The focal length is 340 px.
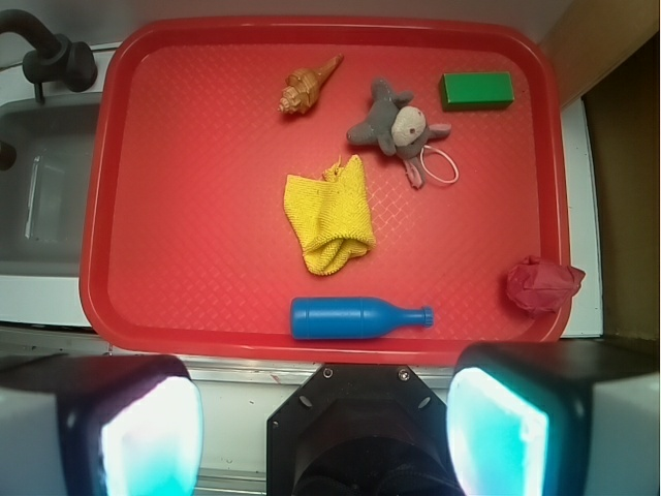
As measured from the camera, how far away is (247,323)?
28.7 cm

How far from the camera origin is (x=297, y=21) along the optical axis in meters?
0.313

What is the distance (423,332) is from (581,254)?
0.535 ft

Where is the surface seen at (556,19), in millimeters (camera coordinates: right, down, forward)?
(222, -214, 280)

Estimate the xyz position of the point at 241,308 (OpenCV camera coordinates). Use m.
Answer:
(-0.062, 0.047, 0.288)

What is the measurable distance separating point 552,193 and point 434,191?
3.94 inches

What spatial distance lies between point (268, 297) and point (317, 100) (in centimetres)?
18.3

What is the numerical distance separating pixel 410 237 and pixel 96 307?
0.898 feet

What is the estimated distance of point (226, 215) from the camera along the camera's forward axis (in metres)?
0.299

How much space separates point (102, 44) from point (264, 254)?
0.937ft

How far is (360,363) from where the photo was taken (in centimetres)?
26.7

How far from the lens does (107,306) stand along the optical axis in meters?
0.291

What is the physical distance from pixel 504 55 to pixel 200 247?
0.337 meters

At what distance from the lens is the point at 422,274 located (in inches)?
11.15

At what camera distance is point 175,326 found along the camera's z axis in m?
0.289

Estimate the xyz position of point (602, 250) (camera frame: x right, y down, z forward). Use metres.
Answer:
(0.259, -0.002, 0.287)

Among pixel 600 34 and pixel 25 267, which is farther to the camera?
pixel 25 267

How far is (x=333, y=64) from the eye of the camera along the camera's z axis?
0.307 meters

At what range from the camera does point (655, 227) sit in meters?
0.237

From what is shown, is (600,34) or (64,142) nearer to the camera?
(600,34)
